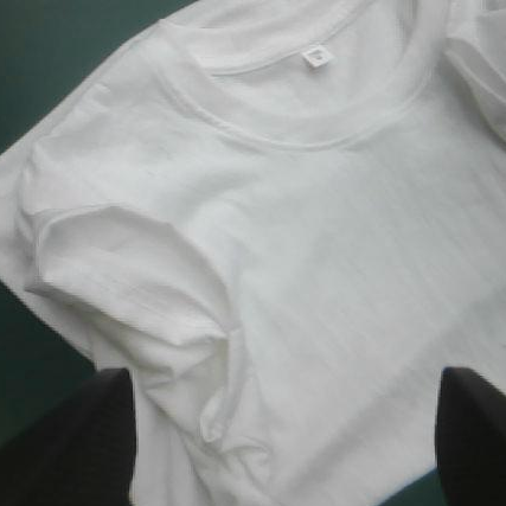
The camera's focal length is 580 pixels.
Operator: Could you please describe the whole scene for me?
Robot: A white short-sleeved T-shirt lies loosely spread out, with its round neckline near the top and a small tag inside it. The sleeve on the left is bunched up with its opening showing, and the fabric has soft creases. Two dark gripper fingers show at the lower left and lower right edges.
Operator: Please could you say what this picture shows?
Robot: The picture shows a slightly rumpled white T-shirt lying flat, seen from above between two dark gripper fingers.
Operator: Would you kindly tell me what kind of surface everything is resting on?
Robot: It is resting on a dark green surface.
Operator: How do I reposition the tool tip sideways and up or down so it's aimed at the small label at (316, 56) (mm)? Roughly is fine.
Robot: 20mm right / 59mm up
